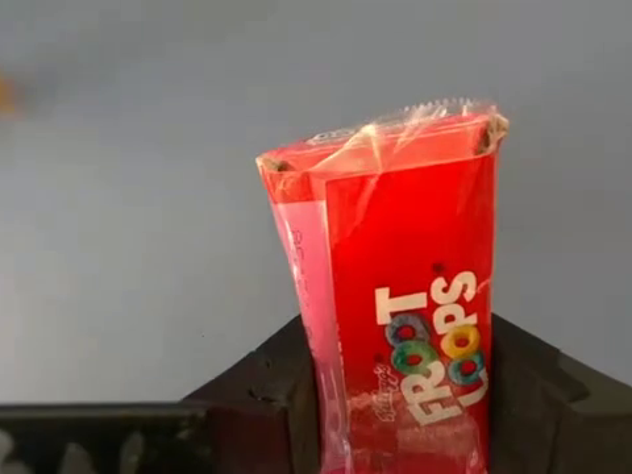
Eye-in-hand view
* **the spot at 223,429 depth value:** 3.9 cm
* **deeper object, the spot at 91,328 vs the spot at 631,287:** The spot at 91,328
* **straight-line distance the spot at 549,256 to the spot at 223,429:** 21.9 cm
* **camera depth of the spot at 23,24:** 24.7 cm
* **Euclidean the spot at 91,328–the spot at 435,82:** 23.5 cm
* **the spot at 435,82 camera distance:** 21.6 cm
* **the spot at 225,241 camera distance:** 24.0 cm
* **estimated depth of the spot at 549,256:** 21.4 cm
